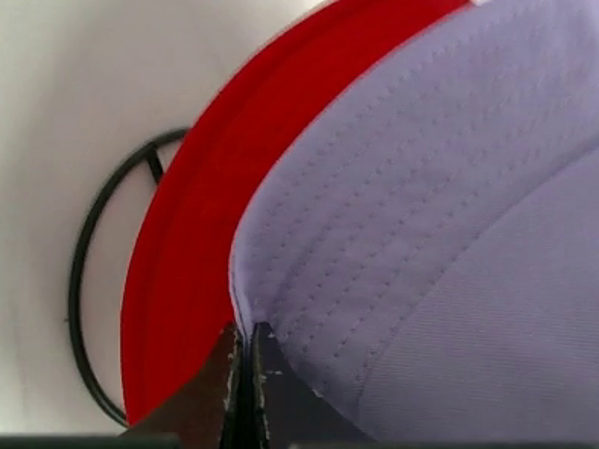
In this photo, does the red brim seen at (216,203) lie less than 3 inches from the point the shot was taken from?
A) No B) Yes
A)
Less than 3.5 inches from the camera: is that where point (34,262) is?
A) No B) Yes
A)
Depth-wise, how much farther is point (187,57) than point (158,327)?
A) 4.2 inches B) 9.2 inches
A)
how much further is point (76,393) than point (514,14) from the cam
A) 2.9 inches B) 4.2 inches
A)
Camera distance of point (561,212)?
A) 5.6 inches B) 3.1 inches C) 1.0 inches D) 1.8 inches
A)
